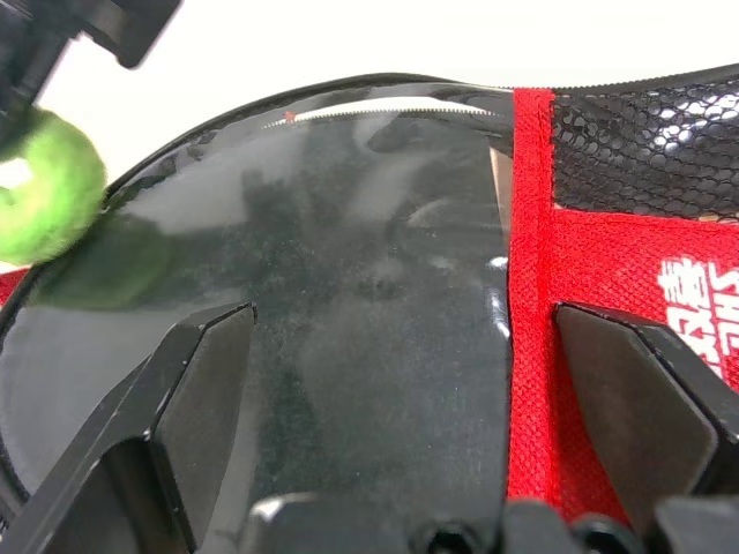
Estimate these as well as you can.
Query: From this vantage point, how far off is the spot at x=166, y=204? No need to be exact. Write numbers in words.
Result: Seven inches
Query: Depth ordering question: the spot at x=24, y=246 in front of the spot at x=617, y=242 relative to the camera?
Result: Nope
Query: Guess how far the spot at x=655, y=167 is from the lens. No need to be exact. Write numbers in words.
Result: Five inches
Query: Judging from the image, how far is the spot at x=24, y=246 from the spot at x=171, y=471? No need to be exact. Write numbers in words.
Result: Four inches
